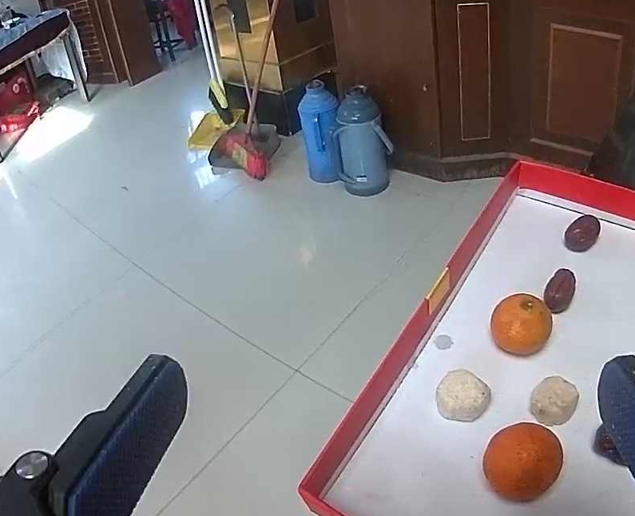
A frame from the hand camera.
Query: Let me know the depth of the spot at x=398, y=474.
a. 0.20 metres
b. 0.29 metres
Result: a.
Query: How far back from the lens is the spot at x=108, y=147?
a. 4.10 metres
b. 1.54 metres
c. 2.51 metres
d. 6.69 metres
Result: c.
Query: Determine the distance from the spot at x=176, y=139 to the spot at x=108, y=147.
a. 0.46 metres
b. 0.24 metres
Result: a.
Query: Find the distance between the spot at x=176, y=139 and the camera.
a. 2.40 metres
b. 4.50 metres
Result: a.
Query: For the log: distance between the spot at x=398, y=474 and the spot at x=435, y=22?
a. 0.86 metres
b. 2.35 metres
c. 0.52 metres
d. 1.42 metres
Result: d.
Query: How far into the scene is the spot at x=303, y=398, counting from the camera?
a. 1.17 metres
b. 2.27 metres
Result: a.
